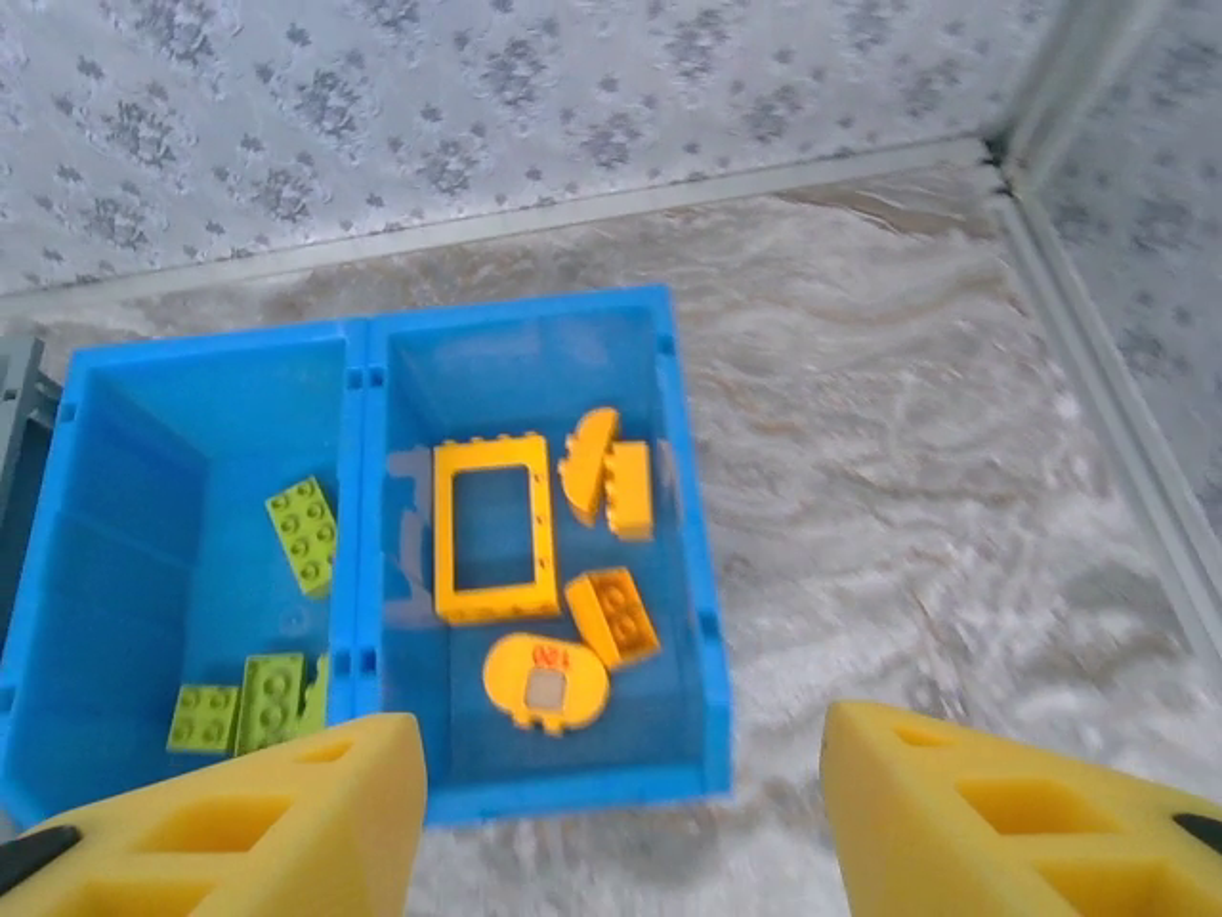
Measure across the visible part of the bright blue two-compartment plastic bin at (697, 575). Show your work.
True size ≈ 30.2 cm
Edge pixels: (14, 614), (707, 539)
Size in the image = √((707 − 14)² + (614 − 539)²) = 697 px
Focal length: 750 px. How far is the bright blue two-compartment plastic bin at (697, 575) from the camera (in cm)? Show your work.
Distance from the camera = focal length × true size ÷ size in the image = 750 × 30.2 ÷ 697 = 32.5 cm
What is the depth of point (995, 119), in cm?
56.2
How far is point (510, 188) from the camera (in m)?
0.544
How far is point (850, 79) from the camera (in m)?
0.508
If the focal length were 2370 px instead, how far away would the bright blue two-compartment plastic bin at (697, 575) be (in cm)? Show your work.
Distance from the camera = focal length × true size ÷ size in the image = 2370 × 30.2 ÷ 697 = 102.7 cm
